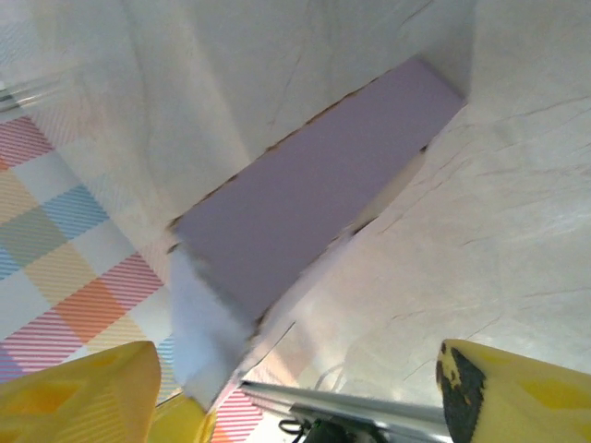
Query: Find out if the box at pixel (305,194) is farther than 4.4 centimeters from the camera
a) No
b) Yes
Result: b) Yes
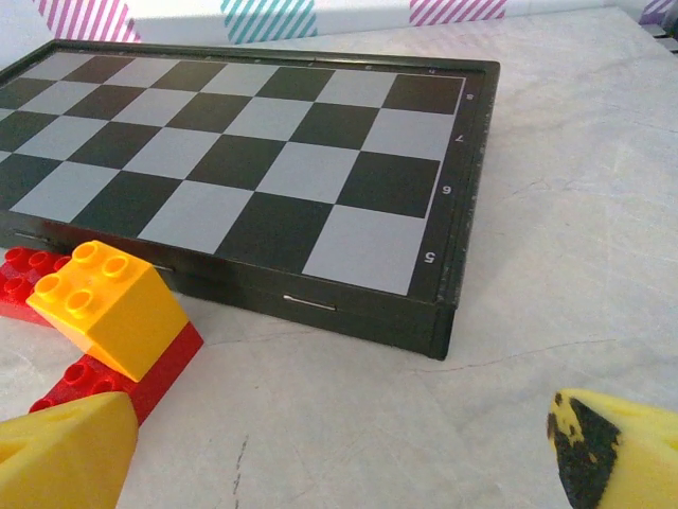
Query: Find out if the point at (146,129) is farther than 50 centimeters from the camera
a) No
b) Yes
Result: a) No
